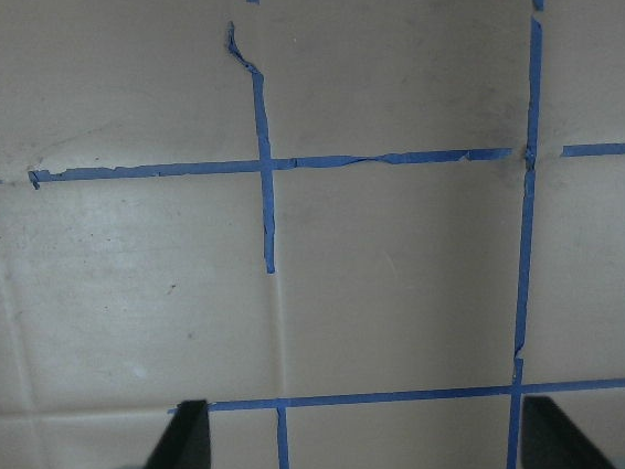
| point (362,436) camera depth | 0.529 m. |
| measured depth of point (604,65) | 0.432 m. |
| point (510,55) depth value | 0.429 m. |
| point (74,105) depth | 0.439 m. |
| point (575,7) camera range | 0.419 m. |
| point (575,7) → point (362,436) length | 0.450 m. |
